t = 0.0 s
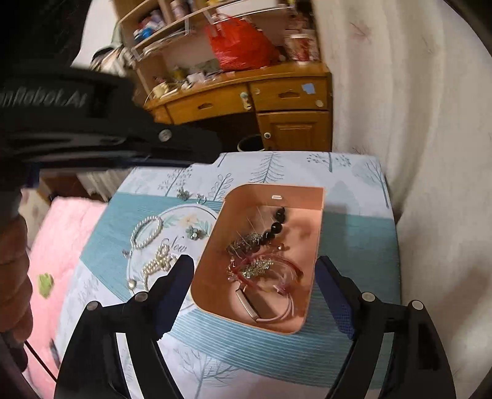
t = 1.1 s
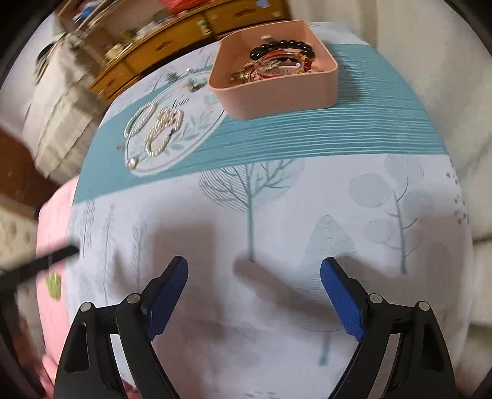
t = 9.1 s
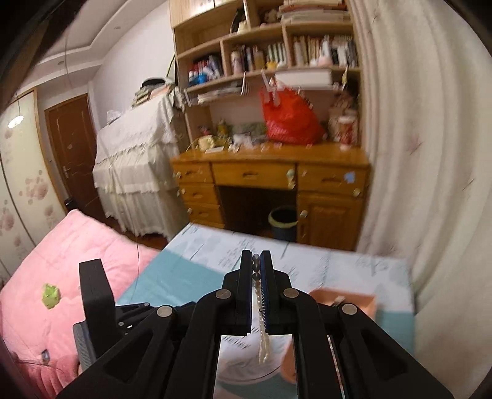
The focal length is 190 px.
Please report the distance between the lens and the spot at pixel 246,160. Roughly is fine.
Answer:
around 1016 mm
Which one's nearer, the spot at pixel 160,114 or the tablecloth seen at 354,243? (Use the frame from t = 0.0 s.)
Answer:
the tablecloth seen at 354,243
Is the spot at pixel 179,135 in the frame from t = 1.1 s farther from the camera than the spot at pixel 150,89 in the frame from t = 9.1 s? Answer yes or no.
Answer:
no
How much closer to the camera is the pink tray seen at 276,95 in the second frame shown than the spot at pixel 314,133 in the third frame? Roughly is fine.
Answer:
961 mm
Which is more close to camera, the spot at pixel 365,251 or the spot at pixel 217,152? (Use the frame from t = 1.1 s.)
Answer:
the spot at pixel 365,251
